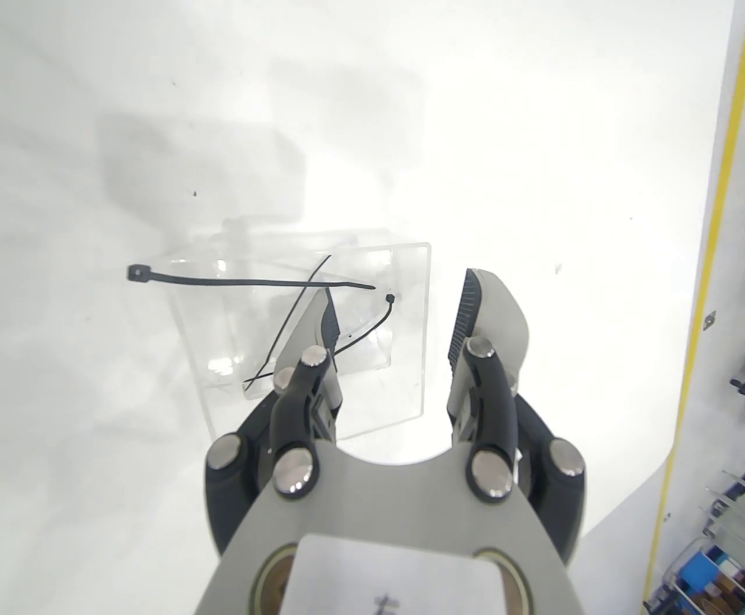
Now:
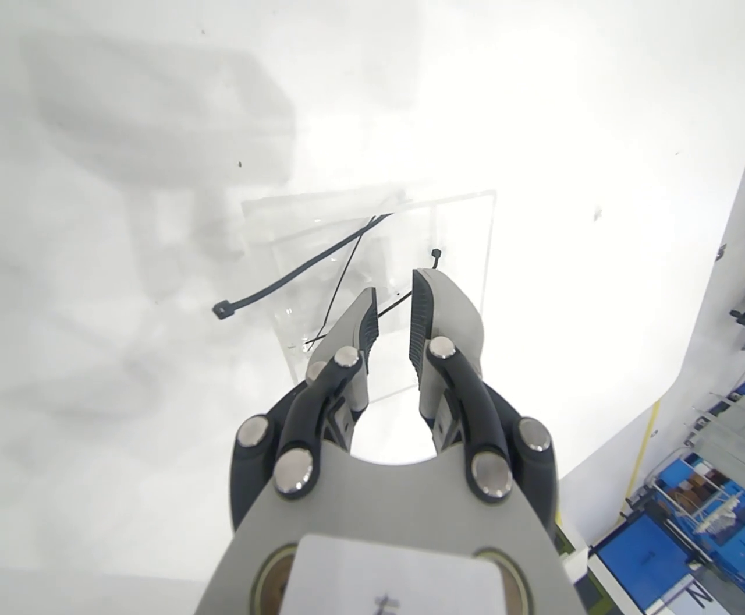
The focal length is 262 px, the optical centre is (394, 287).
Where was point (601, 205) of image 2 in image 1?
[559, 261]
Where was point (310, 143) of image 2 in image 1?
[266, 186]
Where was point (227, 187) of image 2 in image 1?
[178, 218]
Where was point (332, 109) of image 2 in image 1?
[288, 160]
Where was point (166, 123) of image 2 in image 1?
[126, 160]
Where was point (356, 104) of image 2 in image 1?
[312, 157]
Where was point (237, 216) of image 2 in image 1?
[185, 246]
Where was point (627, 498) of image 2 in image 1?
[645, 602]
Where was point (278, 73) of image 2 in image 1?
[239, 128]
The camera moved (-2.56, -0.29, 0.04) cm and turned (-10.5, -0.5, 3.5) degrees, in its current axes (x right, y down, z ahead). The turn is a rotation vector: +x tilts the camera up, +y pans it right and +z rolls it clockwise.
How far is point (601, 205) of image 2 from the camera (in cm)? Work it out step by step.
In image 1: (559, 261)
Lens distortion: small
With the camera's turn undone = (559, 261) rotated by (10.5, 0.5, -3.5) degrees = (565, 200)
Disparity in x = 565 - 601 = -36 px
Pixels from centre = 565 - 394 = 171 px
Depth = (focal length · move right - pixels from centre · move ahead) / disparity = (262 · (-2.56) - 171 · 0.04) / (-36) = (-670.72 - 6.84) / (-36) = -677.56 / (-36) = 18.8 cm
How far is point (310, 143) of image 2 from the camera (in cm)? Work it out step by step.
In image 1: (266, 186)
Lens distortion: small
With the camera's turn undone = (266, 186) rotated by (10.5, 0.5, -3.5) degrees = (249, 136)
Disparity in x = 249 - 310 = -61 px
Pixels from centre = 249 - 394 = -145 px
Depth = (focal length · move right - pixels from centre · move ahead) / disparity = (262 · (-2.56) - (-145) · 0.04) / (-61) = (-670.72 - (-5.8)) / (-61) = -664.92 / (-61) = 10.9 cm
